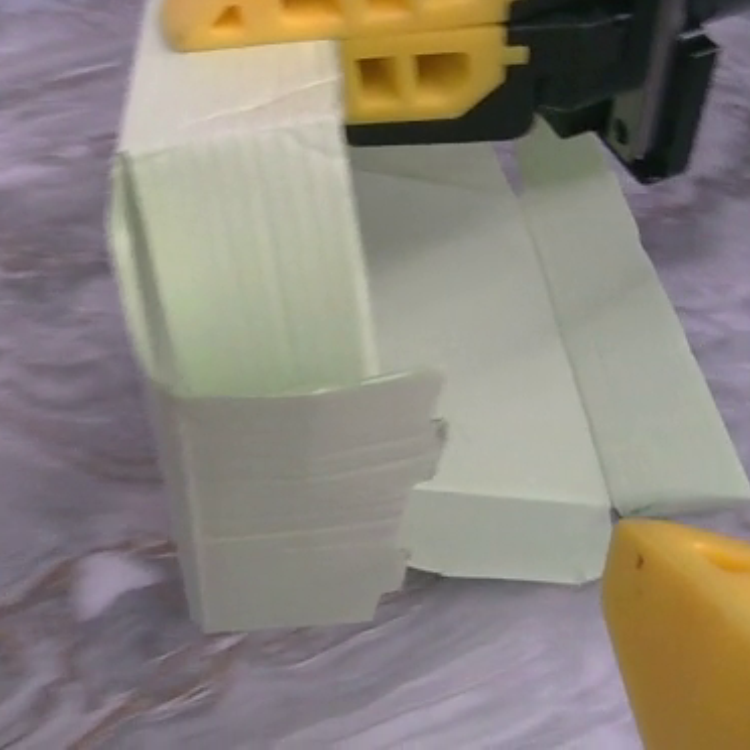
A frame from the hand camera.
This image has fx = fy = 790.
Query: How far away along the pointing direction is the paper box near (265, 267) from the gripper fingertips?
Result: 4.0 centimetres
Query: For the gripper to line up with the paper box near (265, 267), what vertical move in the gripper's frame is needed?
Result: 2.0 centimetres up
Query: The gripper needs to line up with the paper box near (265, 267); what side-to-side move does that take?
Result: 0.3 centimetres left
